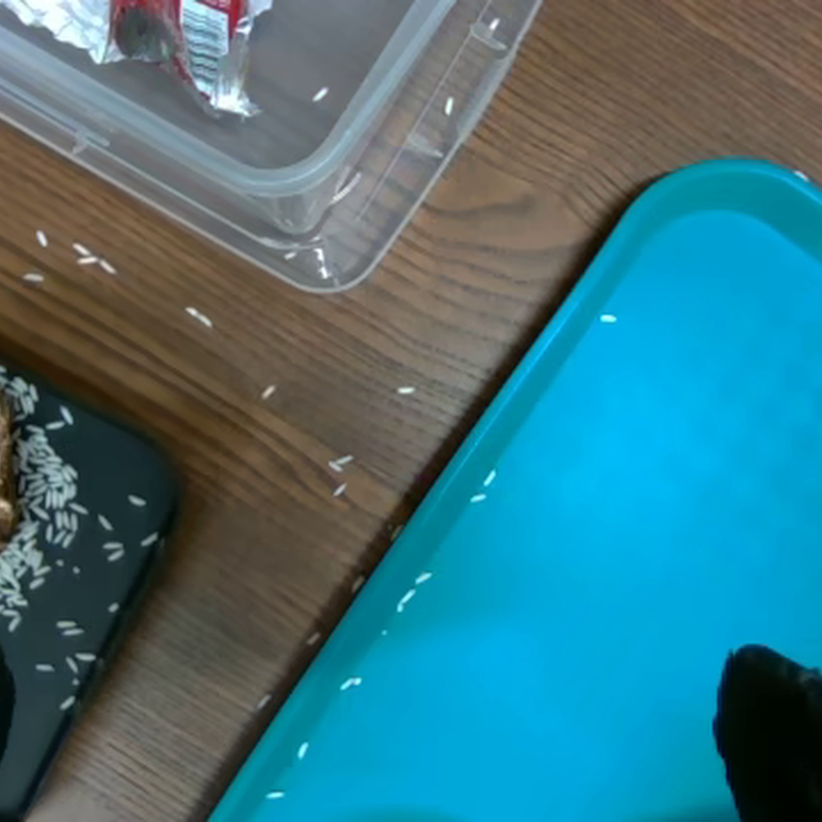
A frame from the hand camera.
- Must the rice-strewn black tray located at 119,460 travel right to line up horizontally with the gripper, which stays where it is?
- Yes
- To get the teal serving tray located at 772,464 to the red wrapper located at 186,35, which way does it have to go in the frame: down or up?
- Up
- Horizontally in the frame, is the hand to the right or left of the red wrapper located at 186,35?
- Right
- To get to the red wrapper located at 186,35, what vertical direction in the photo does the rice-strewn black tray located at 119,460 need to move in?
- Up
- Would a person carrying the teal serving tray located at 772,464 over to the red wrapper located at 186,35 have to move it toward the right or the left side of the photo?
- Left
